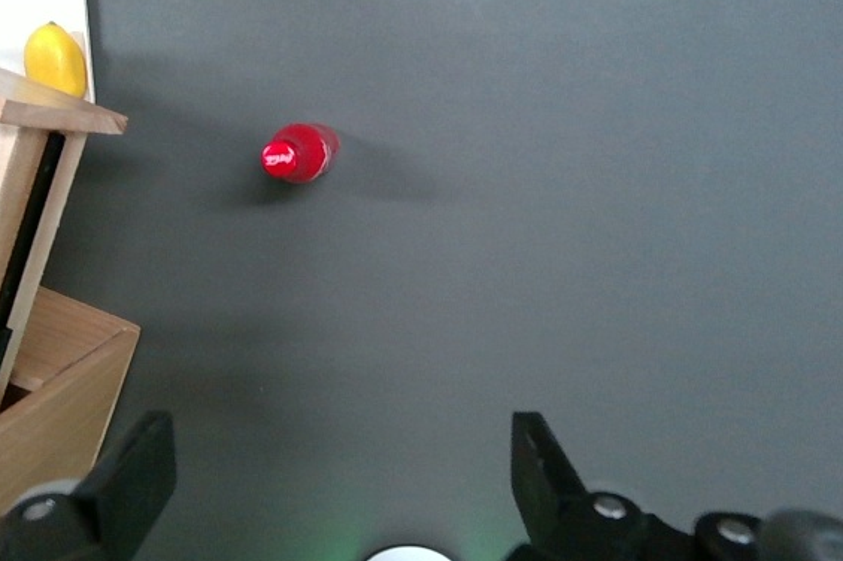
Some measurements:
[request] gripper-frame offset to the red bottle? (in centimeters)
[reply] Left by 4.8 centimetres, up by 7.3 centimetres, forward by 30.3 centimetres
